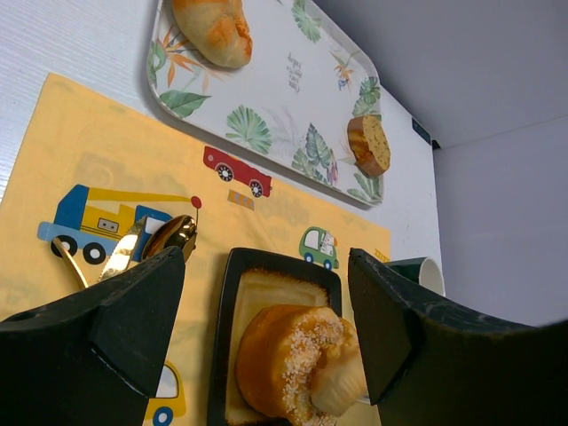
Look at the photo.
> Identify whichever of the point at 157,59 and the point at 74,409 lies farther from the camera.
point at 157,59
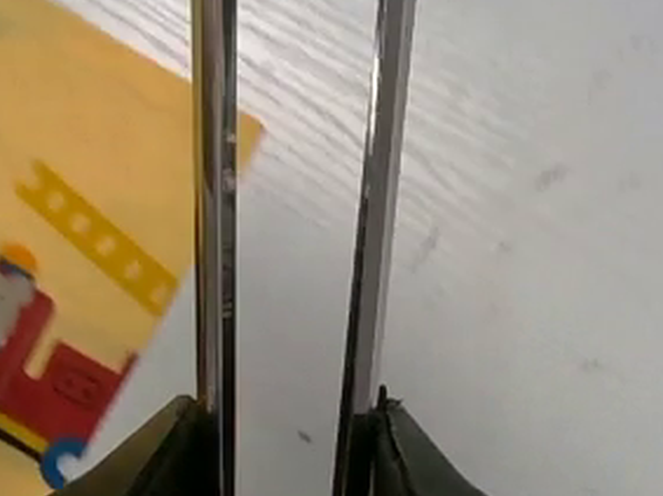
> Identify whichever of the point at 247,476 and the point at 155,422 lies farther from the camera.
point at 247,476
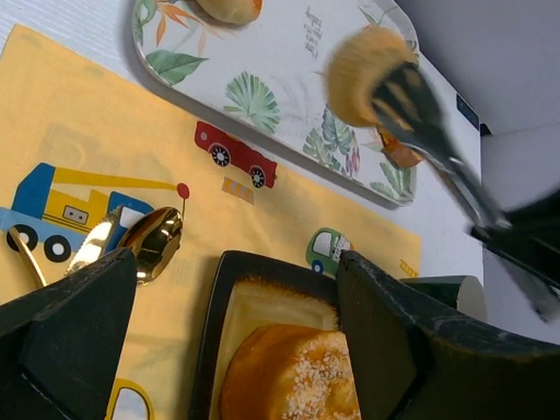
> Identify whichever of the point at 37,201 and the point at 548,130 lies farther from the camera.
point at 548,130
